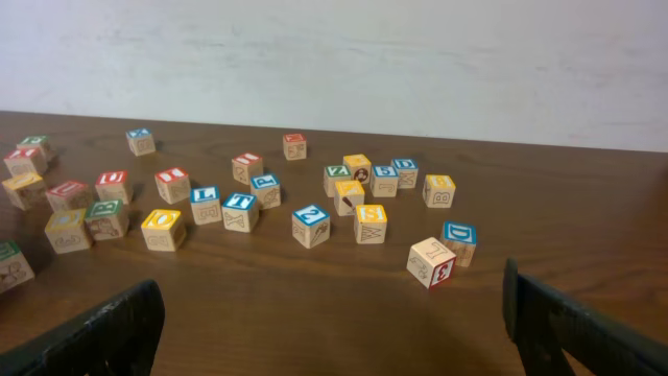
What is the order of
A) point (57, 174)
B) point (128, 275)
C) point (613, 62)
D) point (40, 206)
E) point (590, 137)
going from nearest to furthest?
point (128, 275), point (40, 206), point (57, 174), point (613, 62), point (590, 137)

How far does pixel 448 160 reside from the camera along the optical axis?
0.54 metres

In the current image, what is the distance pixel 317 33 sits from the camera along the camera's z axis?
0.54 meters

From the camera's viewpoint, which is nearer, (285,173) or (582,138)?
(285,173)

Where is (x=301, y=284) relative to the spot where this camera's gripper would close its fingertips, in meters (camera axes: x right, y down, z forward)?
(-0.027, 0.055, 0.218)

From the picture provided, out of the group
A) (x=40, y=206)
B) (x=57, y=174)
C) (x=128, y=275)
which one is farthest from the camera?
(x=57, y=174)

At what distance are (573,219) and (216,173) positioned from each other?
46.7cm

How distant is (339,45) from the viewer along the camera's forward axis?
54.3 cm

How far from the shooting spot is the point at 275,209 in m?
0.41

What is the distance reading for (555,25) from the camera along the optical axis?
50.6cm

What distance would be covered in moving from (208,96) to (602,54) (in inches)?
25.60

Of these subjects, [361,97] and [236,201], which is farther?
[361,97]

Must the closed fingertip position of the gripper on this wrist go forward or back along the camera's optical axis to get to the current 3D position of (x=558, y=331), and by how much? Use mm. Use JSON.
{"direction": "back", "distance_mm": 20}

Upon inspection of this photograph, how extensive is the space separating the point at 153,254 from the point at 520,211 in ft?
1.40

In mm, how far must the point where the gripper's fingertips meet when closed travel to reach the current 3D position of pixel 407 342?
202

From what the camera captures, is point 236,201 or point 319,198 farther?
point 319,198

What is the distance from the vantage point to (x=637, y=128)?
580 millimetres

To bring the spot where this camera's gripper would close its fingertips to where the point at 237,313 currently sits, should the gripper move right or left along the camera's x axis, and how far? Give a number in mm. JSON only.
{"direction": "left", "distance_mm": 78}

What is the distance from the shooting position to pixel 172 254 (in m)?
0.34

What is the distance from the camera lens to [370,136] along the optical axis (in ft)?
1.98

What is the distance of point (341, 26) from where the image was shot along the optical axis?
1.733 feet

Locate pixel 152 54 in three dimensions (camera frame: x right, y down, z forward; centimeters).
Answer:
(-30.3, -22.5, 57.3)

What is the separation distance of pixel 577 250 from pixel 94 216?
508 millimetres

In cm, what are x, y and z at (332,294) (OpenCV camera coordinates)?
(0.1, 9.6, 30.4)

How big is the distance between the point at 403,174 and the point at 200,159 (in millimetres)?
300

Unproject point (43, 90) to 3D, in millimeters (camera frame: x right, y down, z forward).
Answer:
(-533, -179, 622)

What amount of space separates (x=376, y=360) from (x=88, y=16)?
26.19 inches
